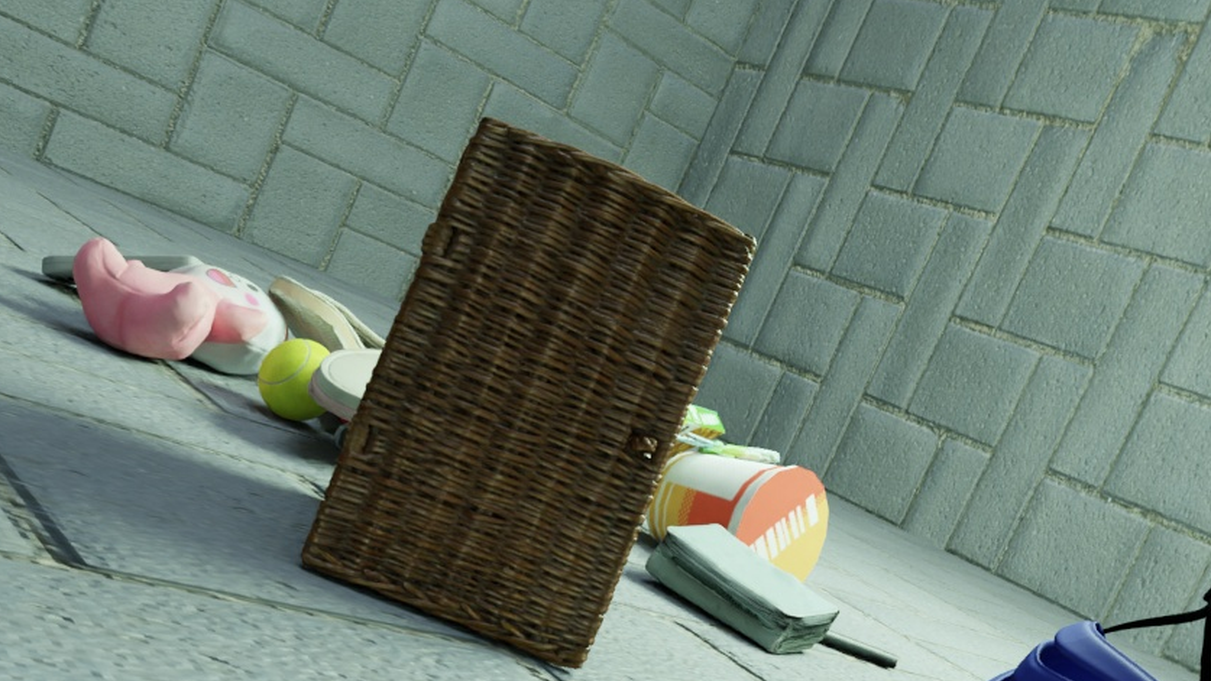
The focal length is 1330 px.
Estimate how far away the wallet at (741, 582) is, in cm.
102.9
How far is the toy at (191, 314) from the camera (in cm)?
110.8
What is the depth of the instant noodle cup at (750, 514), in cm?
120.8
